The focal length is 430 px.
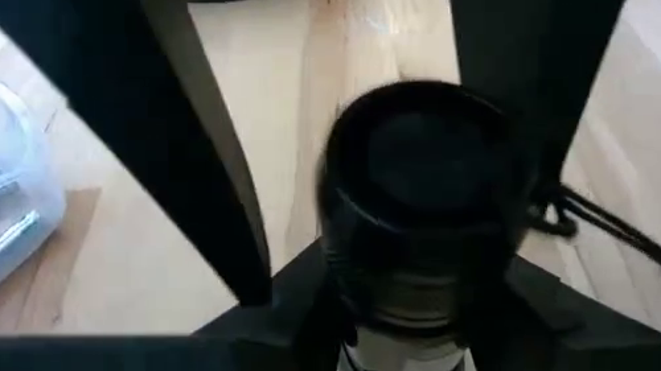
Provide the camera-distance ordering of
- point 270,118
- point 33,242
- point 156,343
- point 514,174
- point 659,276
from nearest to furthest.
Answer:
point 156,343, point 514,174, point 659,276, point 33,242, point 270,118

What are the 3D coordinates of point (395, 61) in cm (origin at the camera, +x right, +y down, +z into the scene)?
(3.6, -6.7, 22.7)

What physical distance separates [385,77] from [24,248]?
6.80 inches

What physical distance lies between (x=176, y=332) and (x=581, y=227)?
0.502 feet

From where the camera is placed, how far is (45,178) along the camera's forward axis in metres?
0.191

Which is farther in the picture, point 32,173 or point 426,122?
point 32,173

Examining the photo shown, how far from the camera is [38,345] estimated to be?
0.038 metres

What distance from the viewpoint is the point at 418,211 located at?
0.056m

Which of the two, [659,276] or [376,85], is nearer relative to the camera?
[659,276]

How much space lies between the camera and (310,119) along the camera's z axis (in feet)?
0.674

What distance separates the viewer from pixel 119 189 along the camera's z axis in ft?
0.625

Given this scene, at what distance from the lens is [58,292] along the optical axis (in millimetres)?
163

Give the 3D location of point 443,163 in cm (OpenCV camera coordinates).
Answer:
(1.6, -0.3, 6.0)

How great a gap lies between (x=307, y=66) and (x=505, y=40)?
178 mm

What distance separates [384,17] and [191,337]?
0.806ft

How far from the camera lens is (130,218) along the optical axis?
181 mm

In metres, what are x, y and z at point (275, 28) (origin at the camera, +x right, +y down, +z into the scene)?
(-0.032, -0.093, 0.252)

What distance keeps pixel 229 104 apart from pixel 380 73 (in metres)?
0.079

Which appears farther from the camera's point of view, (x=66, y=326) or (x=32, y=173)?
(x=32, y=173)

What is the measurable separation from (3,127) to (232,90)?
0.110m

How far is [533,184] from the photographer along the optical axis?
6.0 cm

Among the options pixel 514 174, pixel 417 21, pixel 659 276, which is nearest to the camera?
pixel 514 174

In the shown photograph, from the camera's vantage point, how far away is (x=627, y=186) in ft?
0.554
